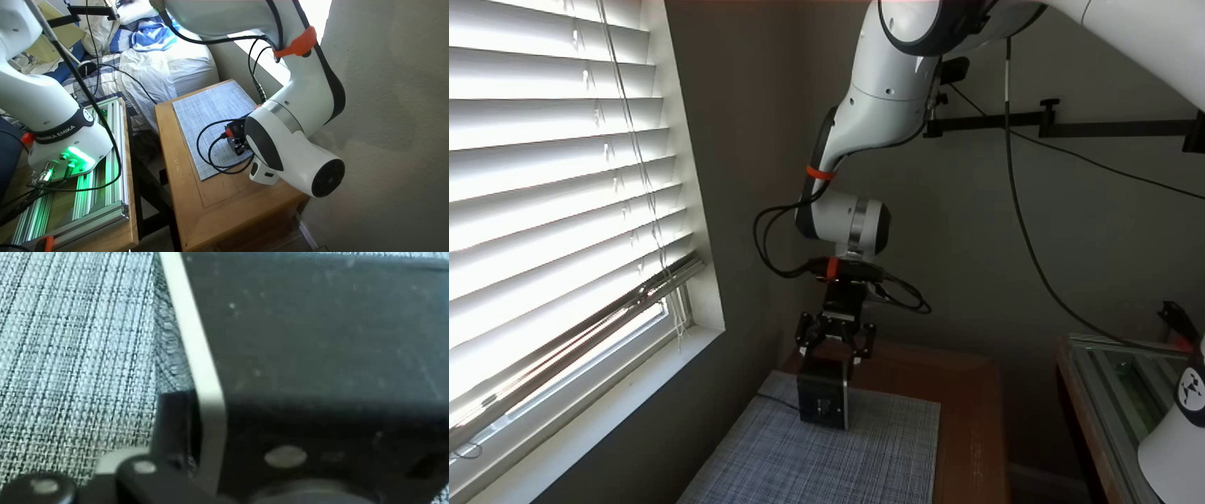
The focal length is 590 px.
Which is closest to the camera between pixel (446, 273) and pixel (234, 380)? Pixel (234, 380).
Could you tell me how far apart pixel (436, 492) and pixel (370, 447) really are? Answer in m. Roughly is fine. Approx. 0.03 m.
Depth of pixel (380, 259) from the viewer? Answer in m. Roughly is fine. Approx. 0.16 m.
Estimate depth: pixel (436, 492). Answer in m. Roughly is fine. Approx. 0.16 m.
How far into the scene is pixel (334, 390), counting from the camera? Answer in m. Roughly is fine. Approx. 0.14 m.
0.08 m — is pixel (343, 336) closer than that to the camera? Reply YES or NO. NO.
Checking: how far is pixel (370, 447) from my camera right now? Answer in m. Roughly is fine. Approx. 0.14 m.
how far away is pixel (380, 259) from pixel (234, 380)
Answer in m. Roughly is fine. Approx. 0.06 m.
